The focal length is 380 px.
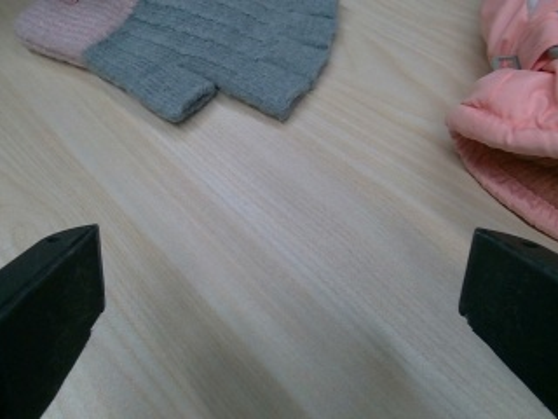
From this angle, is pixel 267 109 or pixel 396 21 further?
pixel 396 21

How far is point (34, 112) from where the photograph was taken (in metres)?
0.17

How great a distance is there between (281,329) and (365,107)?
0.11 m

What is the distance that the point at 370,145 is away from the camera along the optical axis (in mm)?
166

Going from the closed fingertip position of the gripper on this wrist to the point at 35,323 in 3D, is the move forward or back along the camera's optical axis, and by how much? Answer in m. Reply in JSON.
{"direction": "back", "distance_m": 0.053}

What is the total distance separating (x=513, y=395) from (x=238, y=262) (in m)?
0.09

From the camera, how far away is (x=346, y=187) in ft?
0.51

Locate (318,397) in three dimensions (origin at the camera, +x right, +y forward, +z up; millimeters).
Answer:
(12, 116, -57)

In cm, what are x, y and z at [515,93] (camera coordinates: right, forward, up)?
(7.7, 13.2, 3.8)

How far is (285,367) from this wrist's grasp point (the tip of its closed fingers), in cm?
4.4

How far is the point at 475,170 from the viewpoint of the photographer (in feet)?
0.51

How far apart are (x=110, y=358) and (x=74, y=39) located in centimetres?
16.9

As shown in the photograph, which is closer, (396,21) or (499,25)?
(499,25)

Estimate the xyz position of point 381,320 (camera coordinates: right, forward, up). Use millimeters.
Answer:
(33, 129, -37)

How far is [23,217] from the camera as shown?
0.468ft

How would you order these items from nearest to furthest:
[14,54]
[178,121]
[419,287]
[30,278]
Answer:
[30,278] → [419,287] → [178,121] → [14,54]

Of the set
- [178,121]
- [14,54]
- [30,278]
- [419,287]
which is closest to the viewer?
[30,278]

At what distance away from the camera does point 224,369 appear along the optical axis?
11.9cm

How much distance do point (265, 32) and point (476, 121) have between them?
0.11 m

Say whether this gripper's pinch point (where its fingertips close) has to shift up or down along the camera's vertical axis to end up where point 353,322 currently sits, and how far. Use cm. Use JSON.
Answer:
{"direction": "down", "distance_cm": 3.1}

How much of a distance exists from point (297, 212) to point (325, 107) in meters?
0.06

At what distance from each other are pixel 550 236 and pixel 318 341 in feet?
0.31

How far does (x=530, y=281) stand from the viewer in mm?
75

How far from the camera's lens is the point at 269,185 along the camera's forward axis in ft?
0.51

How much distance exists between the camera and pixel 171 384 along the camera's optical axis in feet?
0.38

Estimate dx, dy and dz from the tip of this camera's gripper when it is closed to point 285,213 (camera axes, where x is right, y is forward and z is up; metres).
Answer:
(0.004, 0.035, 0.005)

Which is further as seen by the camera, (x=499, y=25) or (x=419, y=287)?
(x=499, y=25)
